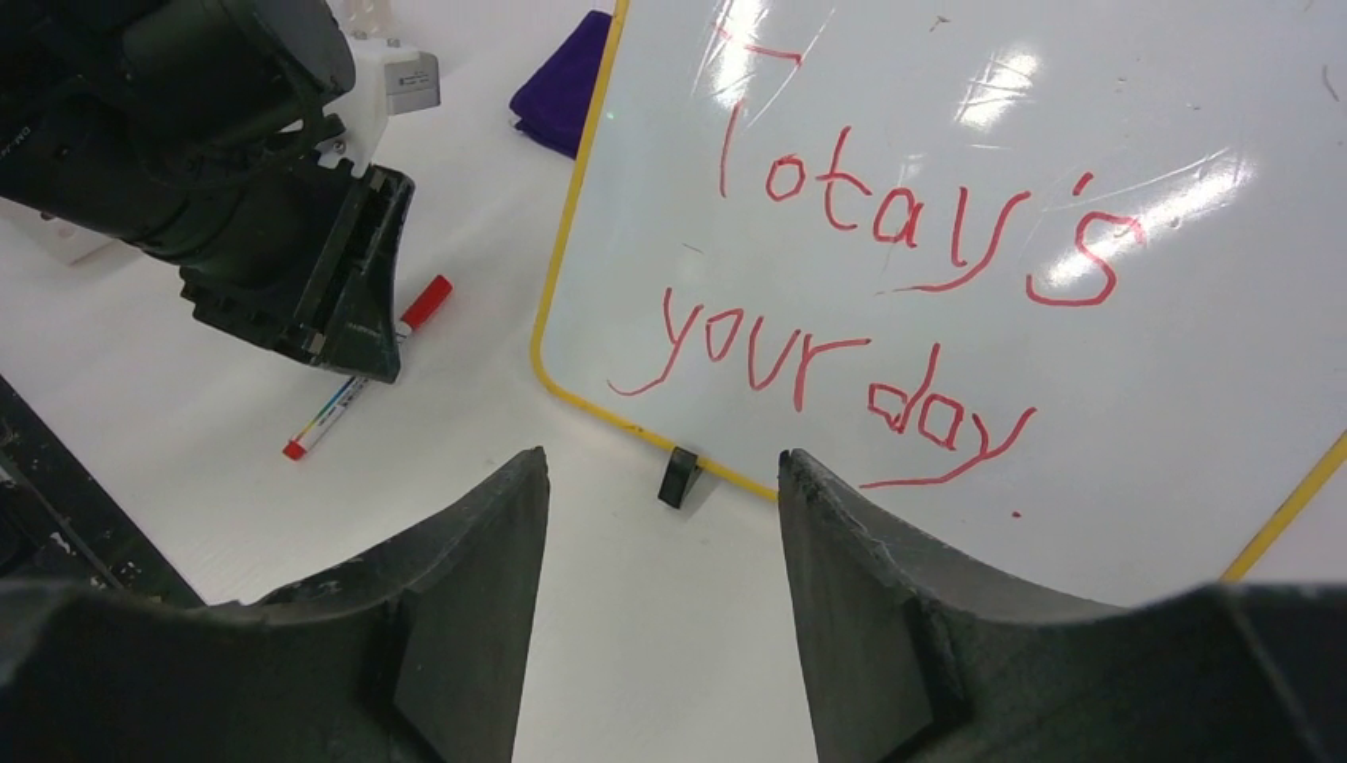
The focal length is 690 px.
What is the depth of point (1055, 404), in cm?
29.9
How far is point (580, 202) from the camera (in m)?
0.35
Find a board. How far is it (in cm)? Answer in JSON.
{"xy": [952, 261], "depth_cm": 29.6}
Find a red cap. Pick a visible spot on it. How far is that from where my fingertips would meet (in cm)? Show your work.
Where the fingertips would meet: at (662, 461), depth ≈ 15.0 cm
Red cap: at (437, 293), depth ≈ 43.2 cm
Forward = object depth - fingertip depth = 43.2 - 15.0 = 28.2 cm
Right of the fingertips ≈ -14.5 cm
Down from the fingertips ≈ -7.4 cm
Distance = √(forward² + right² + down²) = √(28.2² + (-14.5)² + (-7.4)²) = 32.6 cm
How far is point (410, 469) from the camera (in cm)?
37.8
